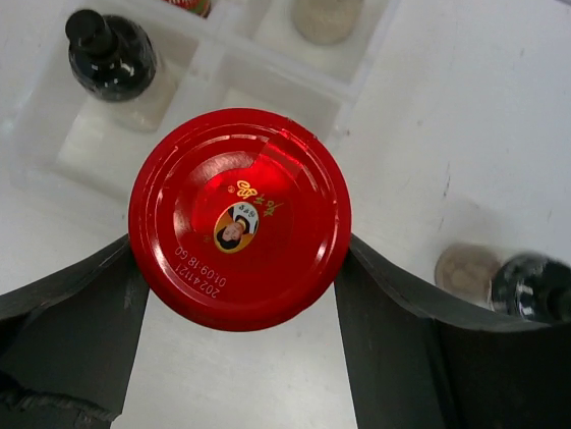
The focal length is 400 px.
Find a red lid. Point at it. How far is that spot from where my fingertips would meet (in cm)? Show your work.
Where the fingertips would meet: at (243, 234), depth: about 14.9 cm
Red lid: at (241, 205), depth: about 11.7 cm
Ahead = object depth - fingertip depth = 11.7 - 14.9 = -3.2 cm
Right of the fingertips: about 0.1 cm
Down from the fingertips: about -1.2 cm
Distance = sqrt(ahead^2 + right^2 + down^2) = sqrt((-3.2)^2 + 0.1^2 + (-1.2)^2) = 3.4 cm
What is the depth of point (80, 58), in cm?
26.4
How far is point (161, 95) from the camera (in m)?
0.321
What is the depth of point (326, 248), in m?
0.117
